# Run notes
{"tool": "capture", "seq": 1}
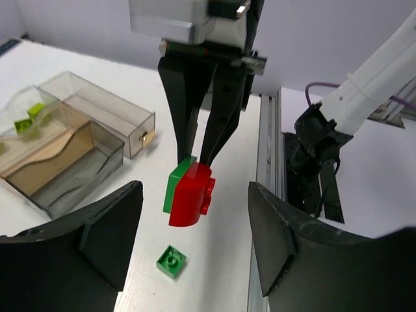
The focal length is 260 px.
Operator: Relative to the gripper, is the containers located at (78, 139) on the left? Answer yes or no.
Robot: yes
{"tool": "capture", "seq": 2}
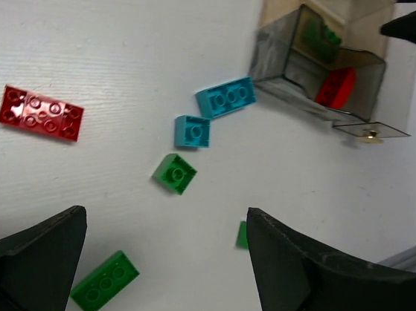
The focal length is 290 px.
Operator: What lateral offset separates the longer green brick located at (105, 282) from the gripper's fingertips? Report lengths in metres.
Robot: 0.064 m left
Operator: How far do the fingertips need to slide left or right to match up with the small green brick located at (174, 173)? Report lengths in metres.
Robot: 0.004 m right
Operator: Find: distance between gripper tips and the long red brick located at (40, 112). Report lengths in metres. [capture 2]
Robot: approximately 0.161 m
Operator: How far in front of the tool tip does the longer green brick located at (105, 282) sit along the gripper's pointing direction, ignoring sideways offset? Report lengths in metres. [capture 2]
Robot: approximately 0.023 m
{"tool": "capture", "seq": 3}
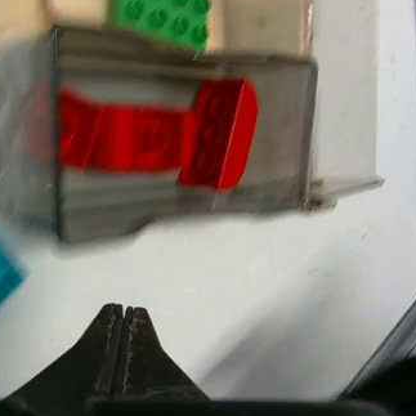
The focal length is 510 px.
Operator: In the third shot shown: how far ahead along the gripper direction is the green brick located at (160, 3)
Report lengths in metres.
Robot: approximately 0.192 m
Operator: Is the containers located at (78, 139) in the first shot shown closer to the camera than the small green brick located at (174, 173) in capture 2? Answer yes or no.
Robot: no
